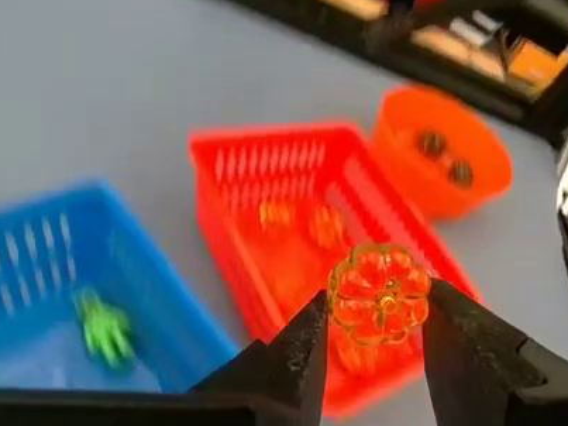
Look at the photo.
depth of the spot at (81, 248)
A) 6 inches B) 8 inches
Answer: B
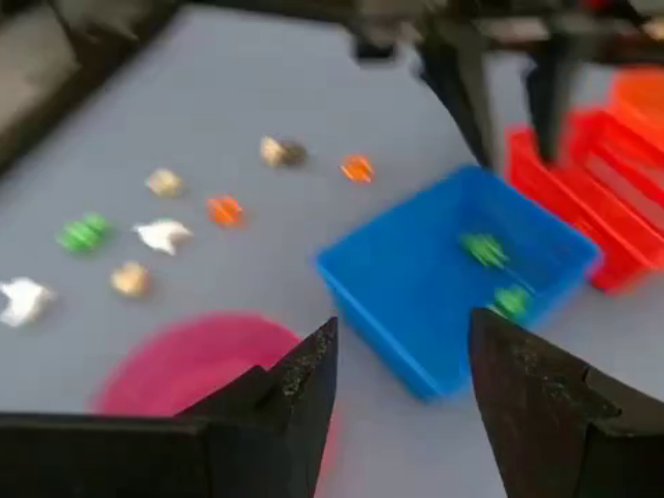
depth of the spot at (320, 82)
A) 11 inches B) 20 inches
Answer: B
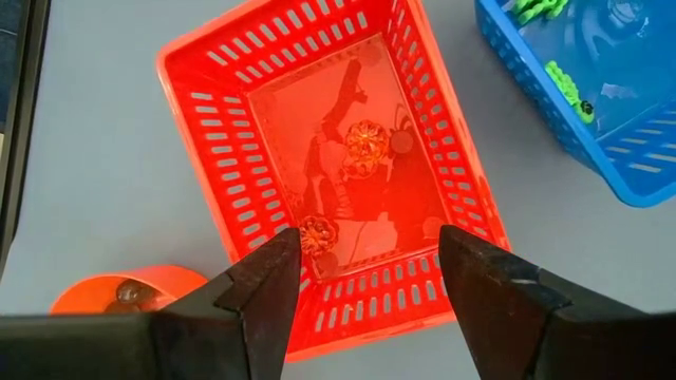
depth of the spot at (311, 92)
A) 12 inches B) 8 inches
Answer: B
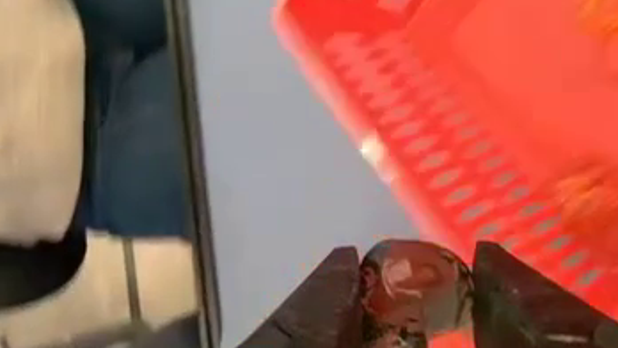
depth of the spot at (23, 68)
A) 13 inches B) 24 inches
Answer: B
